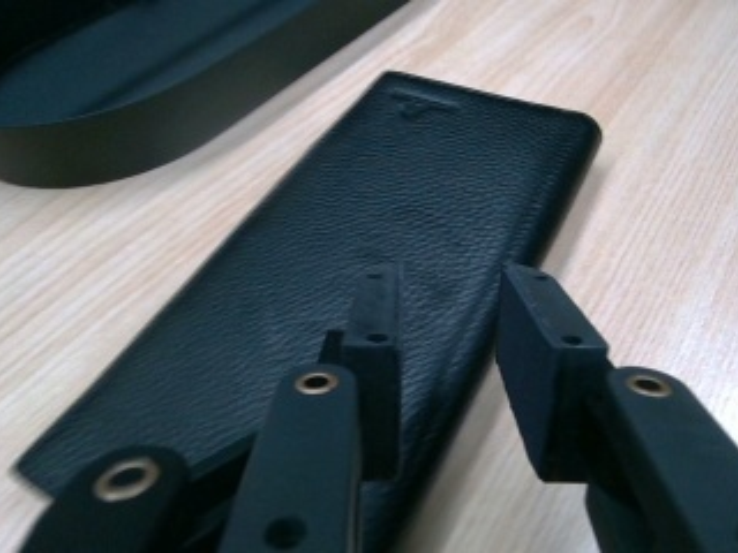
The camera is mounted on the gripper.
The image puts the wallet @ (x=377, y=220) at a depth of 165mm.
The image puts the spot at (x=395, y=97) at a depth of 202mm.
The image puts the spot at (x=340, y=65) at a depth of 252mm.
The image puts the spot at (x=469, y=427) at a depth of 136mm.
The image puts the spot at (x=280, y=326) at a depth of 146mm.
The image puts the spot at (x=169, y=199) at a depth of 206mm.
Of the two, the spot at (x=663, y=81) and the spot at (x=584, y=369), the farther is the spot at (x=663, y=81).
